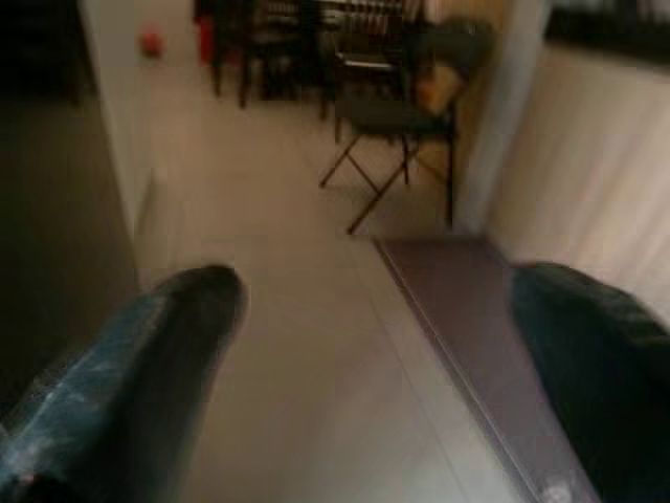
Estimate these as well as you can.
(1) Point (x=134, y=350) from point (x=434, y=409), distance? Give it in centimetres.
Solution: Point (x=134, y=350) and point (x=434, y=409) are 101 centimetres apart.
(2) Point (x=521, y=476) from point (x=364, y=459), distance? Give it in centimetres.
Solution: Point (x=521, y=476) and point (x=364, y=459) are 33 centimetres apart.
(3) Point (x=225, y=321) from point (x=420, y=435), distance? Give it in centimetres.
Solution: Point (x=225, y=321) and point (x=420, y=435) are 93 centimetres apart.
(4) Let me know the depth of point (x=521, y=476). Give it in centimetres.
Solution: The estimated depth of point (x=521, y=476) from the camera is 86 centimetres.
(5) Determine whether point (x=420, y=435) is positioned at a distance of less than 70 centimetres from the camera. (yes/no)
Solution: no
